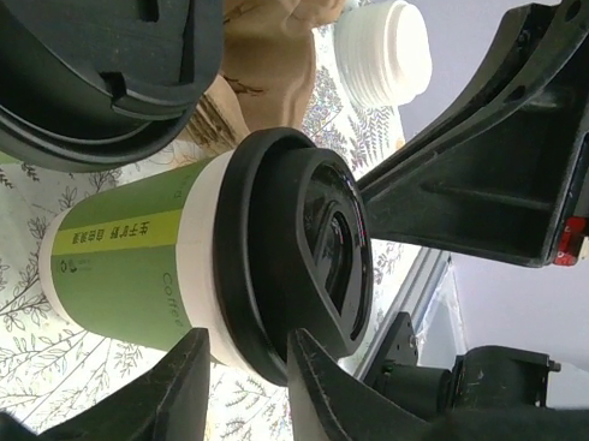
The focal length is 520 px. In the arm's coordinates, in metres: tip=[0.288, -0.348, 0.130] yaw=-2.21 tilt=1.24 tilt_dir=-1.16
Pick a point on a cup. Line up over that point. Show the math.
Cup: pixel (221, 248)
Spot straight below the gripper: (237, 331)
Offset right in the image ≈ -0.003 m
Offset up in the image ≈ 0.024 m
Image right, in the arm's axes = (cos(yaw), sin(yaw)) = (cos(-2.21), sin(-2.21)) = (-0.597, -0.803)
Image up, in the arm's axes = (-sin(yaw), cos(yaw)) = (0.803, -0.597)
Move = offset right × image right + offset up × image up = -0.003 × (-0.597, -0.803) + 0.024 × (0.803, -0.597) = (0.021, -0.012) m
New position = tip + move = (0.288, -0.348) + (0.021, -0.012) = (0.309, -0.360) m
Length of the move = √(0.021² + (-0.012)²) = 0.024 m
Lined up to begin with (within 0.02 m)? 0.024 ≥ 0.02, so no
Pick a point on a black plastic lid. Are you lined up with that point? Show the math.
Black plastic lid: pixel (65, 61)
Spot straight below the gripper: (237, 331)
Offset right in the image ≈ -0.070 m
Offset up in the image ≈ 0.050 m
Image right, in the arm's axes = (cos(yaw), sin(yaw)) = (cos(-2.21), sin(-2.21)) = (-0.597, -0.803)
Image up, in the arm's axes = (-sin(yaw), cos(yaw)) = (0.803, -0.597)
Move = offset right × image right + offset up × image up = -0.070 × (-0.597, -0.803) + 0.050 × (0.803, -0.597) = (0.082, 0.026) m
New position = tip + move = (0.288, -0.348) + (0.082, 0.026) = (0.370, -0.322) m
Length of the move = √(0.082² + 0.026²) = 0.086 m
Lined up (within 0.02 m)? 0.086 ≥ 0.02, so no
